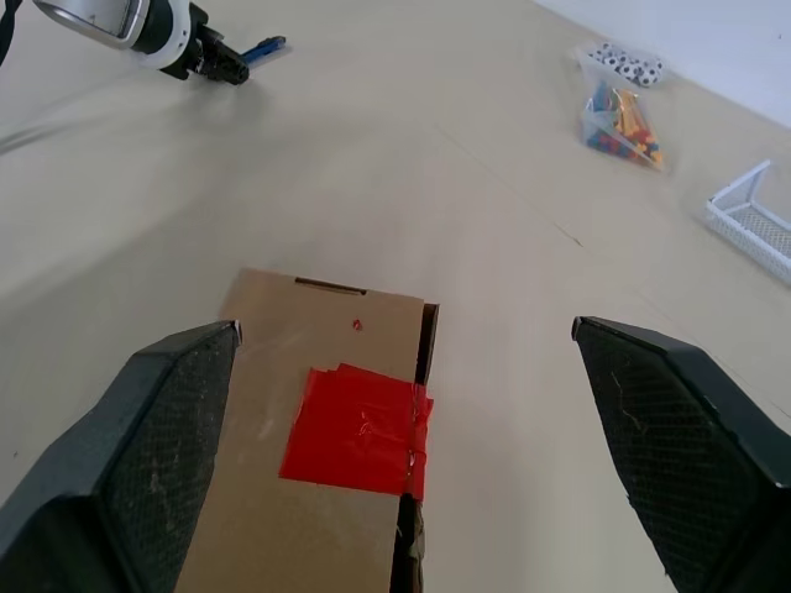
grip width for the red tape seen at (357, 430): 2.0 inches.
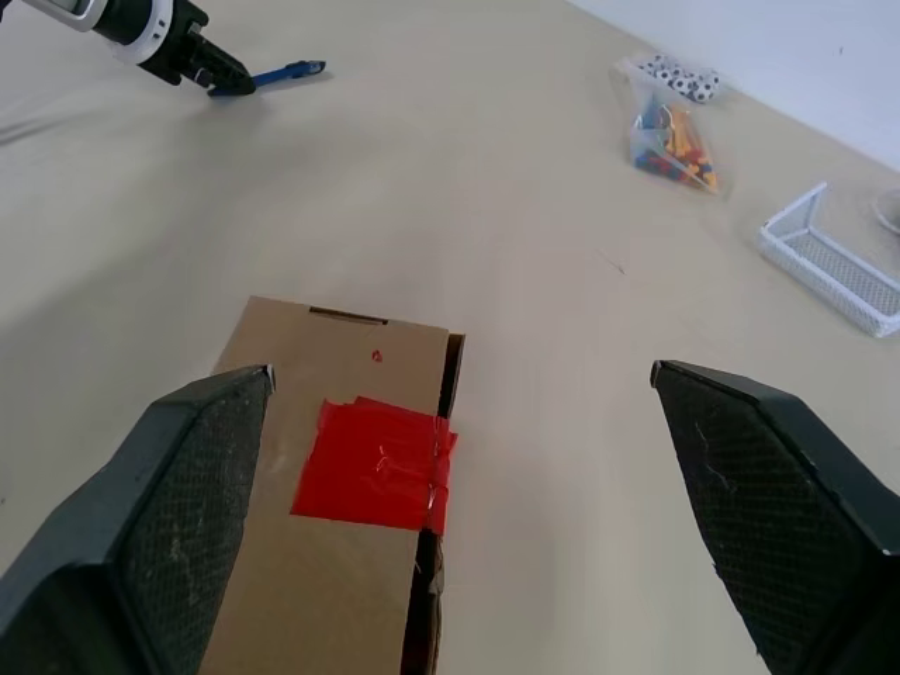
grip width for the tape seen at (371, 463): 1.9 inches.
